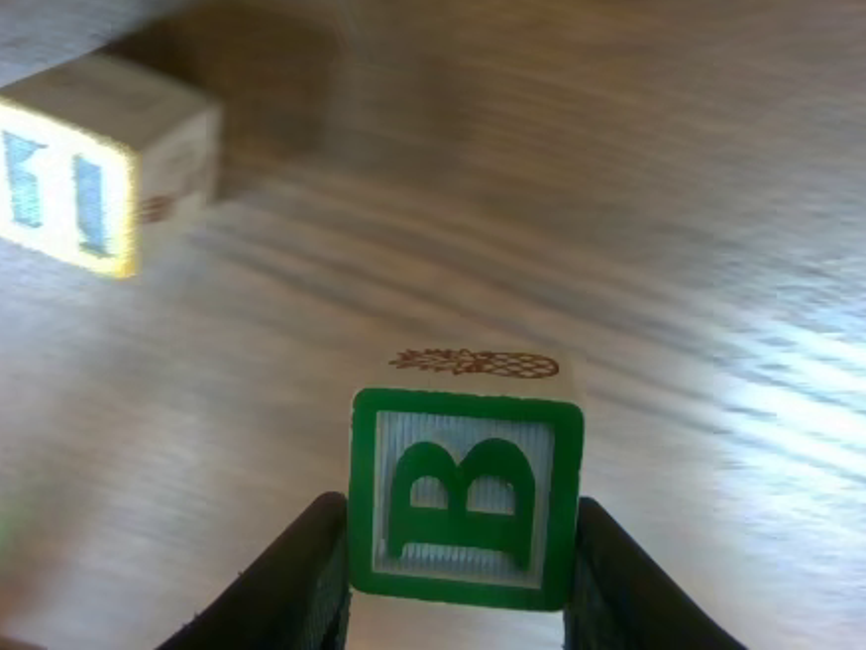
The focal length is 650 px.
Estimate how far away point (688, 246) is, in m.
0.133
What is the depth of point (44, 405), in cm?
21.1
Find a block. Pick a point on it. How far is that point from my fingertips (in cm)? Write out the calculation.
Where the fingertips would meet: pixel (452, 527), depth ≈ 9.5 cm
Block: pixel (466, 440), depth ≈ 7.8 cm
Ahead = object depth - fingertip depth = 7.8 - 9.5 = -1.7 cm
Right of the fingertips ≈ 0.2 cm
Down from the fingertips ≈ -1.7 cm
Straight-line distance = √(ahead² + right² + down²) = √((-1.7)² + 0.2² + (-1.7)²) = 2.4 cm
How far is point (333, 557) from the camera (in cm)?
8.0
